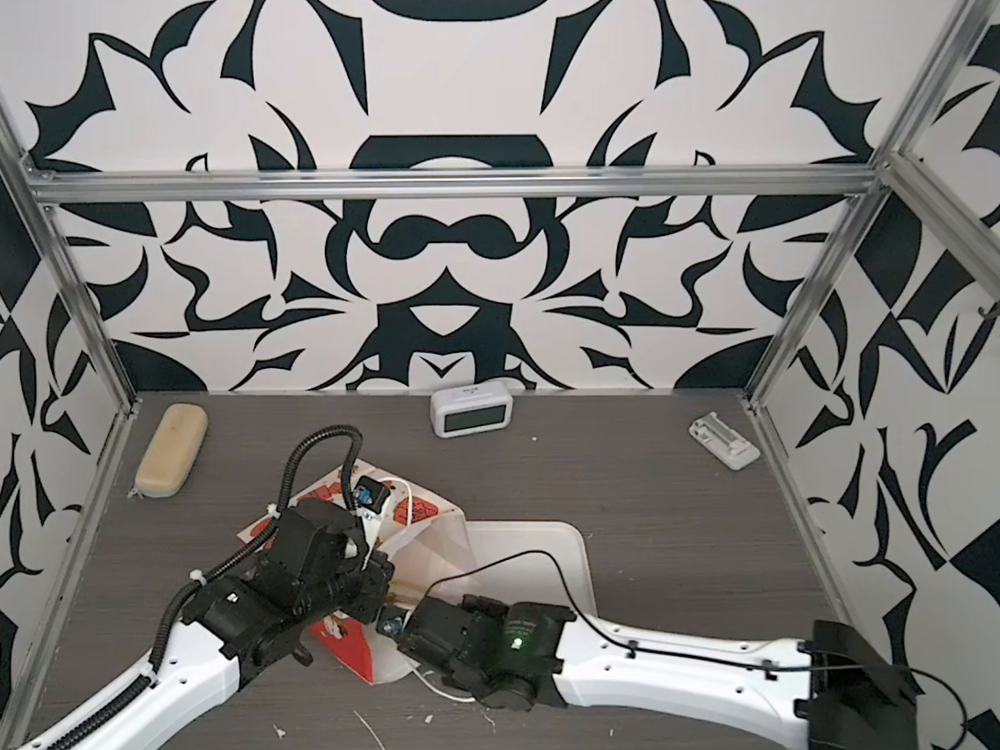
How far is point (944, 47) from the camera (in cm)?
81.5
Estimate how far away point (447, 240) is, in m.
1.043
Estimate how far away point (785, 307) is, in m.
1.141
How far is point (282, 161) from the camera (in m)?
0.937
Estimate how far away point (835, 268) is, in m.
1.037
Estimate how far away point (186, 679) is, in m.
0.499
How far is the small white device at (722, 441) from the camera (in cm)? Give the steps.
Edges: (695, 417), (750, 465)
Physical size ≈ 12.0 cm
Size in the image = √((750 - 695)² + (465 - 417)²) = 73 px
Focal length ≈ 670 px
Distance from the camera = focal length × physical size / size in the image = 670 × 12.0 / 73 = 110.1 cm
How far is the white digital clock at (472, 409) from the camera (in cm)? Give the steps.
Edges: (429, 415), (516, 403)
Physical size ≈ 15.2 cm
Size in the image = √((516 - 429)² + (415 - 403)²) = 88 px
Distance from the camera = focal length × physical size / size in the image = 670 × 15.2 / 88 = 115.7 cm
